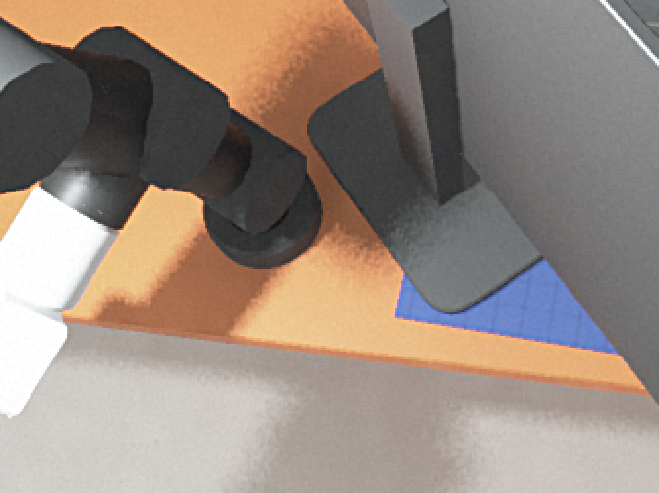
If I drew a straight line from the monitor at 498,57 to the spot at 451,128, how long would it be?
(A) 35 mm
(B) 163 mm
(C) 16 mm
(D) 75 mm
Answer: (B)
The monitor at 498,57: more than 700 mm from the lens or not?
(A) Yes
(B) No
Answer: (B)
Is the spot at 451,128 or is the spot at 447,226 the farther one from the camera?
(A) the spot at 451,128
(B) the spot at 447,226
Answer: (B)
